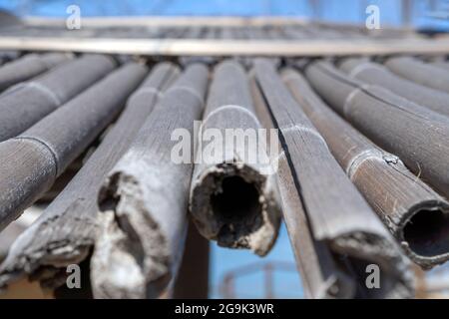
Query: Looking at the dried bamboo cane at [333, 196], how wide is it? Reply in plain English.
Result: The breadth of the dried bamboo cane at [333, 196] is about 3.8 centimetres.
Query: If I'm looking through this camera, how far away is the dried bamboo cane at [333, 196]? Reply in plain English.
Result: The estimated depth of the dried bamboo cane at [333, 196] from the camera is 47.4 centimetres.
